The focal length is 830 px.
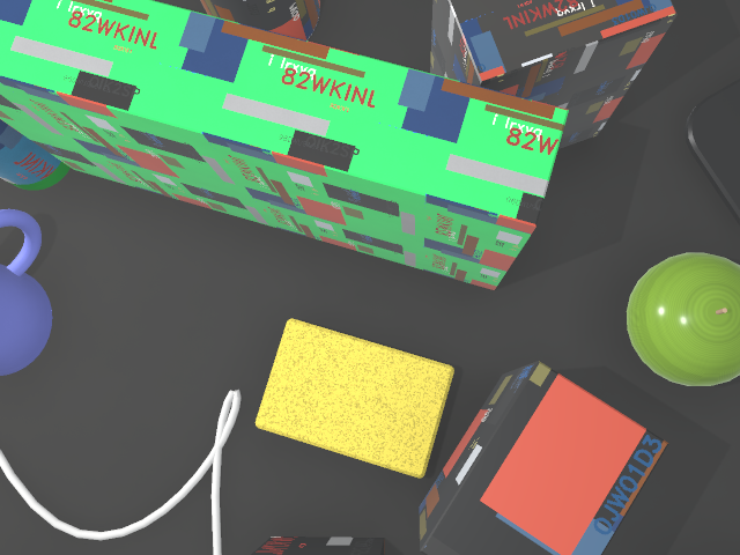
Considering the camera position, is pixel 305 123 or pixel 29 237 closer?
pixel 305 123

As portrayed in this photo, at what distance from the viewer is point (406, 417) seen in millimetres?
492

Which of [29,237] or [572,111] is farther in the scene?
[29,237]

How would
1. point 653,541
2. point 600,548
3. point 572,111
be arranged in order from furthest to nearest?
point 653,541 → point 572,111 → point 600,548

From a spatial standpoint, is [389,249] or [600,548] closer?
[600,548]

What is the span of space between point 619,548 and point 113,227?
380 millimetres

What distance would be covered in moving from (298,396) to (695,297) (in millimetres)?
233

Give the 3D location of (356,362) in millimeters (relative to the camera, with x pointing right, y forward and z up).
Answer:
(-8, 499, -51)

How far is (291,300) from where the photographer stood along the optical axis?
53.6 cm

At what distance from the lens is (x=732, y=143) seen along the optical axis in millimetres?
525

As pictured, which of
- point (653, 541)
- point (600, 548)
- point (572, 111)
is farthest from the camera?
point (653, 541)

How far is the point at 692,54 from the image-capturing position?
0.546 m

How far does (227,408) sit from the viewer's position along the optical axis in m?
0.523

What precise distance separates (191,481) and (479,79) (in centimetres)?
30.5

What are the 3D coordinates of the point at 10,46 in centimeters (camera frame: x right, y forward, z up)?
(-15.9, 36.6, 10.2)

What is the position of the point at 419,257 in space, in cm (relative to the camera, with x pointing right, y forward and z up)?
(2.9, 49.2, 1.2)

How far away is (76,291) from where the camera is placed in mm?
545

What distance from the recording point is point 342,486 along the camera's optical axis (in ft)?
1.693

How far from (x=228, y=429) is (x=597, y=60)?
1.007 ft

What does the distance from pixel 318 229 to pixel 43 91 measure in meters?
0.184

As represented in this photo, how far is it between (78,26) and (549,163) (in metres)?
0.214

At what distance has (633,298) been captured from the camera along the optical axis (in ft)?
1.585

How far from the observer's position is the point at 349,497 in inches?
20.27
